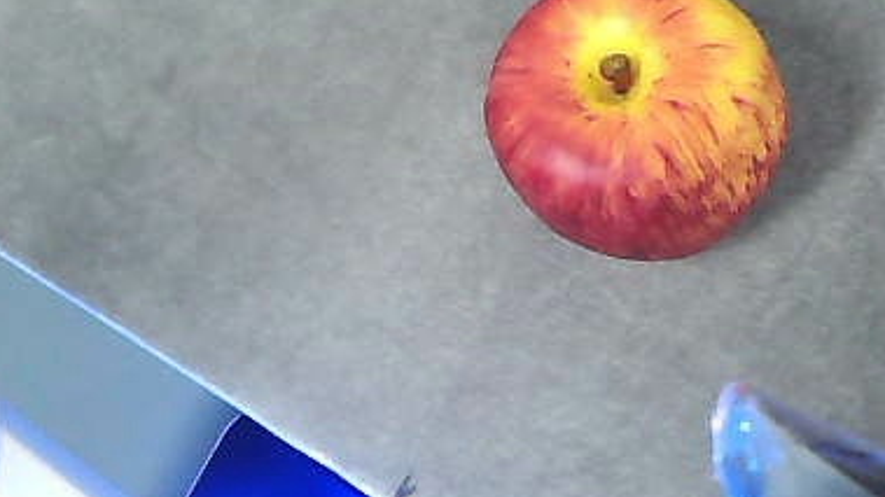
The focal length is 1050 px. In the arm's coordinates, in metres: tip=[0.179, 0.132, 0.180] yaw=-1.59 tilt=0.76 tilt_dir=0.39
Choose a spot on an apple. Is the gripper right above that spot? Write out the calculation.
Apple: pixel (638, 113)
Spot straight below the gripper: (579, 492)
Gap right in the picture ≈ 0.028 m
Gap up in the picture ≈ 0.082 m
Picture right, in the arm's axes = (cos(yaw), sin(yaw)) = (cos(-1.59), sin(-1.59)) = (-0.019, -1.000)
Picture up, in the arm's axes = (-sin(yaw), cos(yaw)) = (1.000, -0.019)
Move = gap right * picture right + gap up * picture up = 0.028 * (-0.019, -1.000) + 0.082 * (1.000, -0.019) = (0.081, -0.030) m
Goal = tip + move = (0.179, 0.132) + (0.081, -0.030) = (0.260, 0.102) m
Distance to move = sqrt(0.081^2 + (-0.030)^2) = 0.086 m
Lined up (within 0.02 m)? 0.086 >= 0.02, so no
